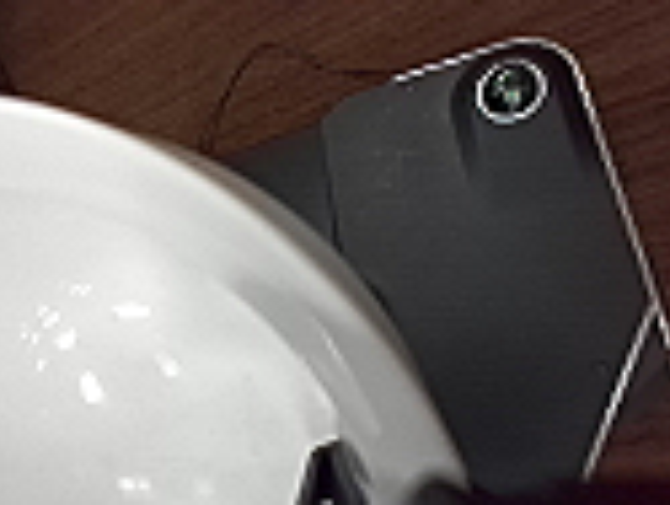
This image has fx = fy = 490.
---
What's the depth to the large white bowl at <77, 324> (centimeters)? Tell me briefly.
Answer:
Roughly 14.8 centimetres.
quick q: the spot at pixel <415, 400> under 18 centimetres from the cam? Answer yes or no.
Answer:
Yes.
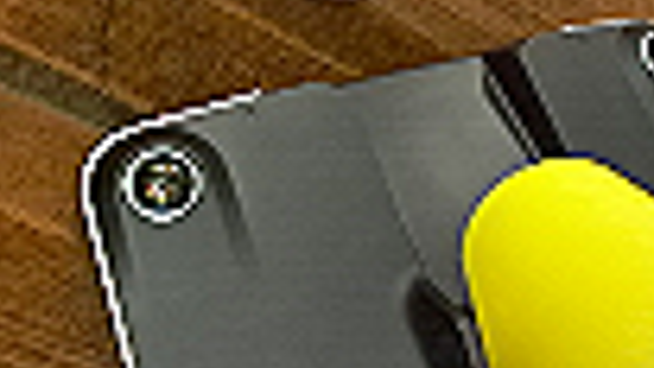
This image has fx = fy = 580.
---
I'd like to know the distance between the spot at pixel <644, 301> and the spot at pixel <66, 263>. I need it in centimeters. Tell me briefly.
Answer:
Roughly 67.4 centimetres in a straight line.
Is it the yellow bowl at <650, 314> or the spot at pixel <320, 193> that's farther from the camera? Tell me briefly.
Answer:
Probably the spot at pixel <320, 193>.
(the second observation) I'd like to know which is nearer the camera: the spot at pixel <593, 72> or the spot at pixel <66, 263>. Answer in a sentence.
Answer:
The closer one is the spot at pixel <593, 72>.
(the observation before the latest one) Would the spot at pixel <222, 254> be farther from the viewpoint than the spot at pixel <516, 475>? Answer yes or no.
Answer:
No.
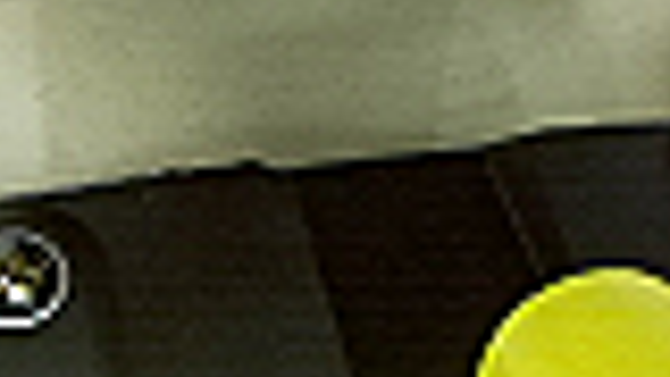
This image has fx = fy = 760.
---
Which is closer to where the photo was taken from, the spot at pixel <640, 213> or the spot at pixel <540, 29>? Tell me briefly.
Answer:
The spot at pixel <640, 213>.
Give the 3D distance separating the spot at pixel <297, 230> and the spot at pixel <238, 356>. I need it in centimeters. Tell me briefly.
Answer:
Roughly 8.9 centimetres.
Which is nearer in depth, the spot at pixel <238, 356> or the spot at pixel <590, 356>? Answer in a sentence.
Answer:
The spot at pixel <590, 356> is the nearer one.
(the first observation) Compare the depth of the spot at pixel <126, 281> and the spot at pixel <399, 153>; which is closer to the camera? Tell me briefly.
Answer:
Closer: the spot at pixel <126, 281>
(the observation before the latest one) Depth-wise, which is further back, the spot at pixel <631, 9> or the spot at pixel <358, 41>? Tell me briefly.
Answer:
Farther: the spot at pixel <631, 9>
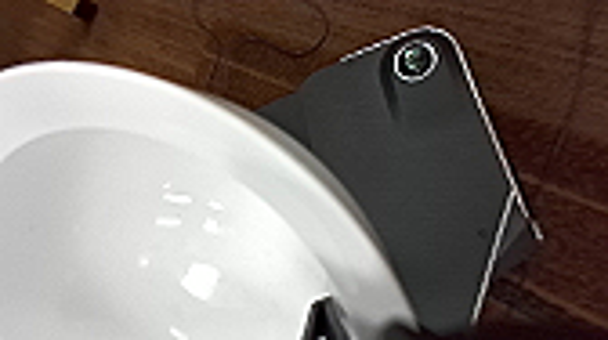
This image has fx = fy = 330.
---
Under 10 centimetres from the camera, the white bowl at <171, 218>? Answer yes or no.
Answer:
No.
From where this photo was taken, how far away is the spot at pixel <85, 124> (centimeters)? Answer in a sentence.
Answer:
That's 13.1 centimetres.
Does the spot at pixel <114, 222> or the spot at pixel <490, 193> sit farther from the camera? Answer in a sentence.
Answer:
It's the spot at pixel <490, 193>.
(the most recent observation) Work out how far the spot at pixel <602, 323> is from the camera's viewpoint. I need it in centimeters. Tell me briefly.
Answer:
54.1 centimetres from the camera.
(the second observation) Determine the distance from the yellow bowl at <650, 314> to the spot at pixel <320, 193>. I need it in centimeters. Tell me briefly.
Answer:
Best guess: 37.1 centimetres.
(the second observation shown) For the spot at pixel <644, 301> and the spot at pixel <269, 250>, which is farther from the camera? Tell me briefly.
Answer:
The spot at pixel <269, 250>, by depth.
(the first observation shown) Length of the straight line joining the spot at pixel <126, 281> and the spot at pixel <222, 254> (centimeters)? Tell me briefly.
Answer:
Roughly 4.5 centimetres.
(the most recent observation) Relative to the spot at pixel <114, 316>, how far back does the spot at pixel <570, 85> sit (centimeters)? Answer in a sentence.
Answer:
Depth difference is 43.7 centimetres.
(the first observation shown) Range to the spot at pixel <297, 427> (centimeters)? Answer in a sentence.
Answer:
The spot at pixel <297, 427> sits about 14.3 centimetres away.
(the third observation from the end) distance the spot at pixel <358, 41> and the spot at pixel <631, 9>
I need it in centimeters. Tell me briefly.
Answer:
54.8 centimetres
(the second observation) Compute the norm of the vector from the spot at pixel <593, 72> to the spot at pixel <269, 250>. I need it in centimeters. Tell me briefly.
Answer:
Roughly 39.8 centimetres.
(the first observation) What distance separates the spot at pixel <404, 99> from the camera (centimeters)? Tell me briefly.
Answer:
About 46.6 centimetres.
